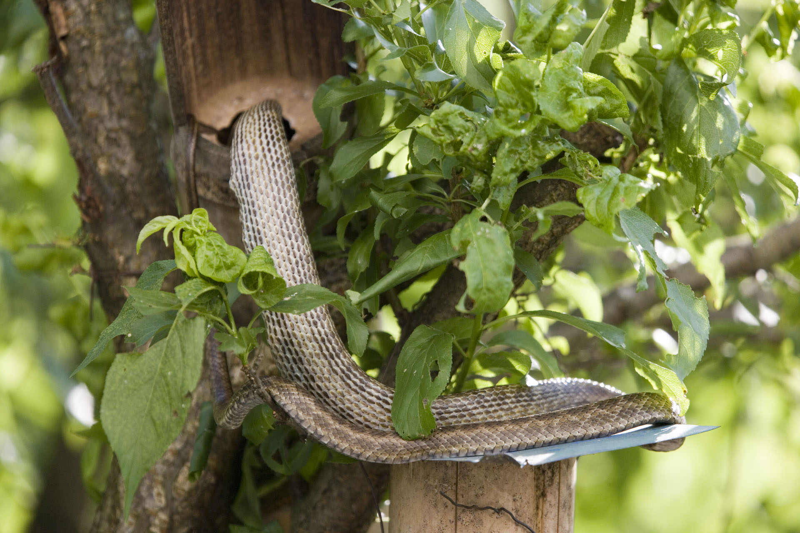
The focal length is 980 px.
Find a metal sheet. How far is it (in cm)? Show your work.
Position in the image: (598, 443)
Edge pixels: (434, 459), (718, 426)
Size in pixels = √((718 − 434)² + (459 − 426)²) = 286 px
Physical size ≈ 17.5 cm
Depth = focal length × physical size ÷ size in pixels = 980 × 17.5 ÷ 286 = 60.0 cm
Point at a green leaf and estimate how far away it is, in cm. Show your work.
Position in the image: (151, 399)
Edge pixels: (124, 513), (185, 318)
Size in pixels = √((185 − 124)² + (513 − 318)²) = 204 px
Physical size ≈ 10.8 cm
Depth = focal length × physical size ÷ size in pixels = 980 × 10.8 ÷ 204 = 51.9 cm
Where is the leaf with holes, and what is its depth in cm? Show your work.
Position in the image: (420, 380)
Edge pixels: (406, 439), (433, 327)
Size in pixels = √((433 − 406)² + (439 − 327)²) = 115 px
Physical size ≈ 7.1 cm
Depth = focal length × physical size ÷ size in pixels = 980 × 7.1 ÷ 115 = 60.5 cm
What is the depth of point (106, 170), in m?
0.880
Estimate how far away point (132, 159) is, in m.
0.887
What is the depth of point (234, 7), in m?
0.797
